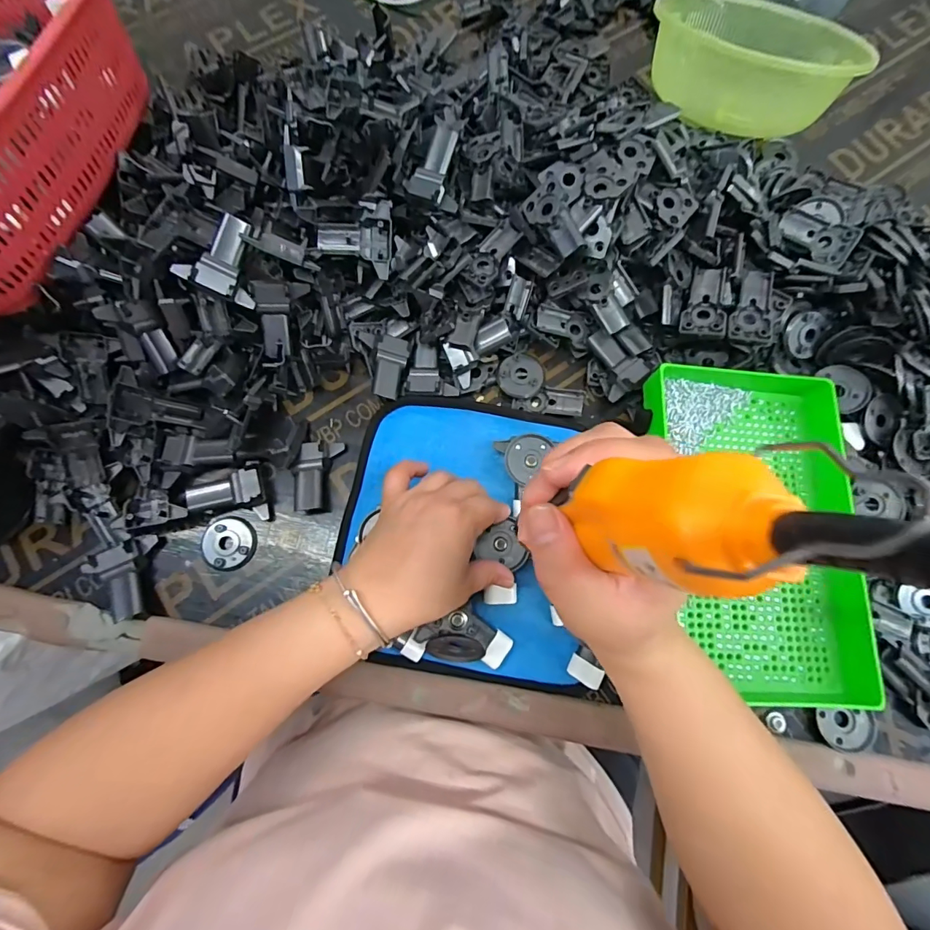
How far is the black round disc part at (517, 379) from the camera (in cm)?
40.2
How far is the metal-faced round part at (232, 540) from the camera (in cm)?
36.6
